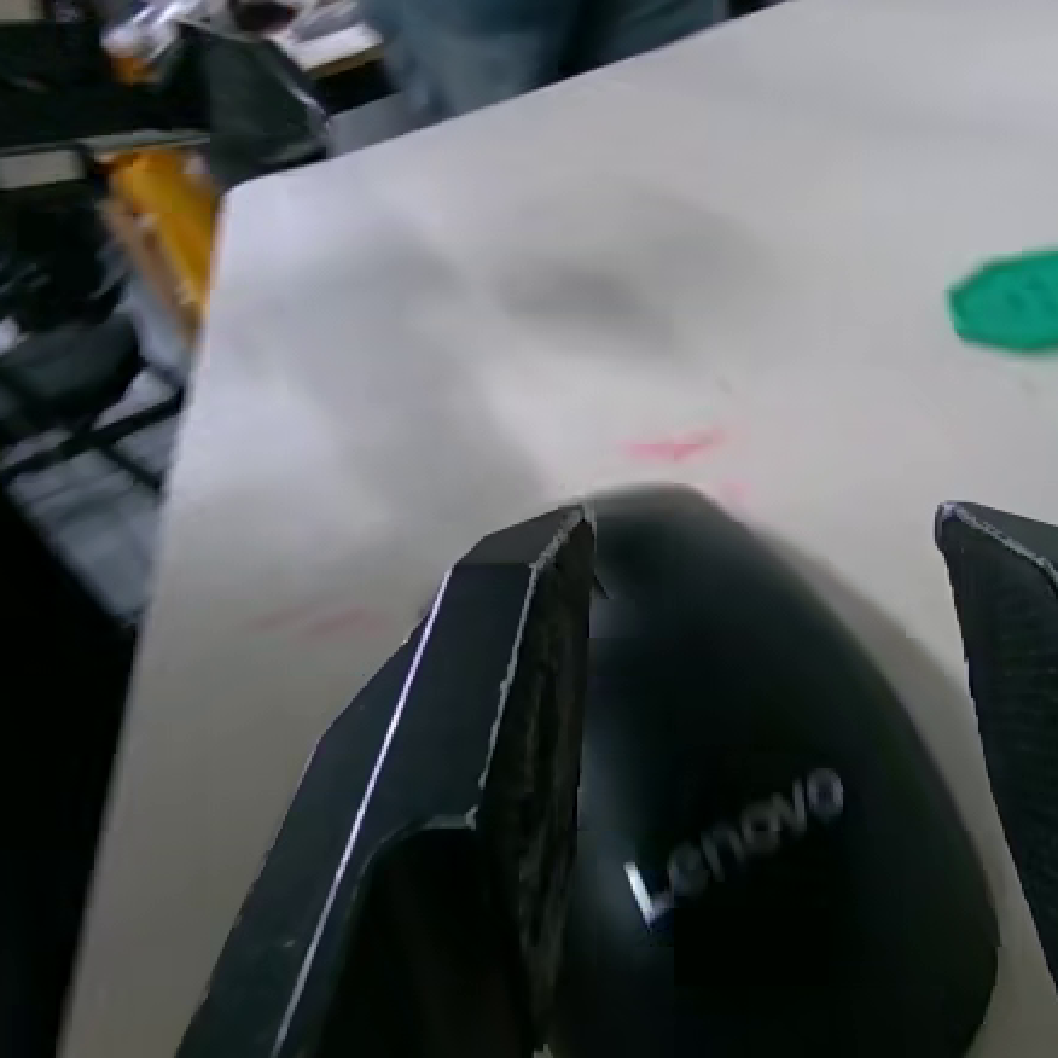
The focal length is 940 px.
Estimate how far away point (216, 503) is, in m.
0.270
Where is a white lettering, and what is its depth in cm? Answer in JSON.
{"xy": [740, 836], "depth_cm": 10.9}
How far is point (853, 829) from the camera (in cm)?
11.2
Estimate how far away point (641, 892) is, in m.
0.105
